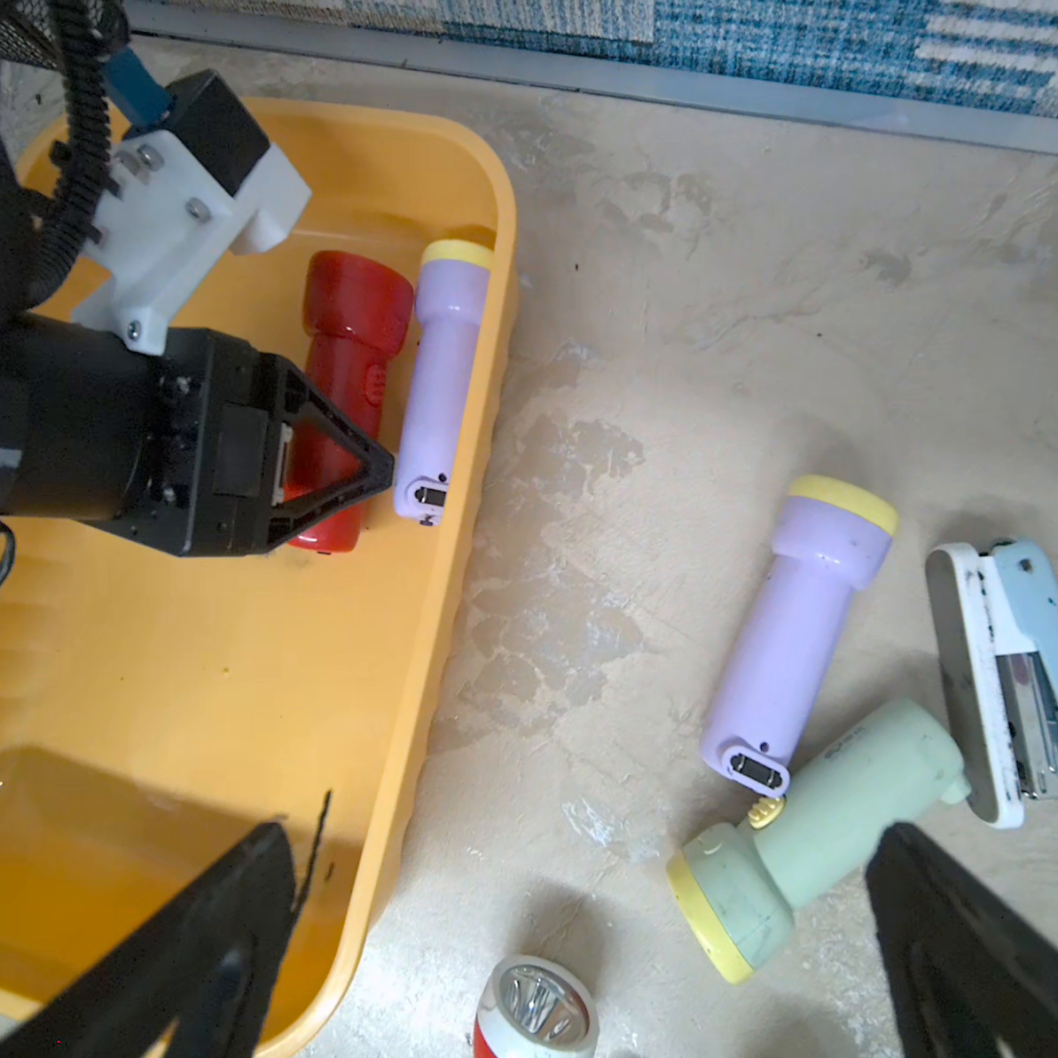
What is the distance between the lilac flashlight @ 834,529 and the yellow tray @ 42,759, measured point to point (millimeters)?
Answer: 402 mm.
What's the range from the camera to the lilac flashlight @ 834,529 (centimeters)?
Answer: 23.9 cm.
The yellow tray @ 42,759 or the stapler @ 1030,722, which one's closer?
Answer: The stapler.
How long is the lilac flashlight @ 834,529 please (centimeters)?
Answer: 11.8 cm.
